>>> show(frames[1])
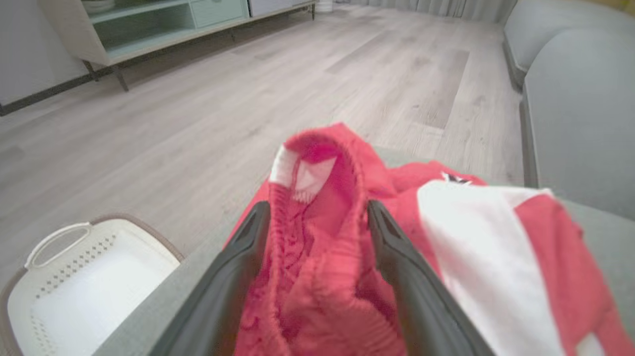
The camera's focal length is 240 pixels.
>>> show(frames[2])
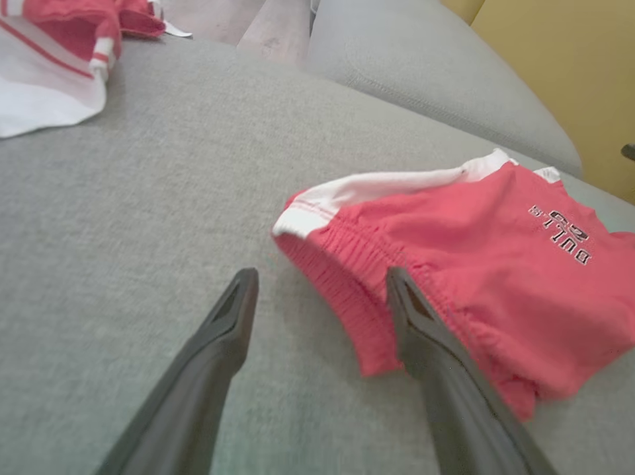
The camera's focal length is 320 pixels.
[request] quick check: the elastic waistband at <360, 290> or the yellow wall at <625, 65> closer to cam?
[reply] the elastic waistband
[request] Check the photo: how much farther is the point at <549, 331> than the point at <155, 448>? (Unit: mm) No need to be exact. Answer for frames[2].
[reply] 95 millimeters
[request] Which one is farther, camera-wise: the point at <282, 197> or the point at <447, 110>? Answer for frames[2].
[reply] the point at <447, 110>
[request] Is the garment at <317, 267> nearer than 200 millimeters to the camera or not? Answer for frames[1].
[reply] yes
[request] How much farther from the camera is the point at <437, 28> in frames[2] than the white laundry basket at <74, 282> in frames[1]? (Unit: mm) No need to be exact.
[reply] 355 millimeters
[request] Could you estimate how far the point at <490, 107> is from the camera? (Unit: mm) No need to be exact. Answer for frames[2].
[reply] 579 millimeters
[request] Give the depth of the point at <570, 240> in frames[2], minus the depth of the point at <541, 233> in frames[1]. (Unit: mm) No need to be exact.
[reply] 94 millimeters
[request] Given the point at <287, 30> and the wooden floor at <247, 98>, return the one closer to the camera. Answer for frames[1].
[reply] the wooden floor at <247, 98>
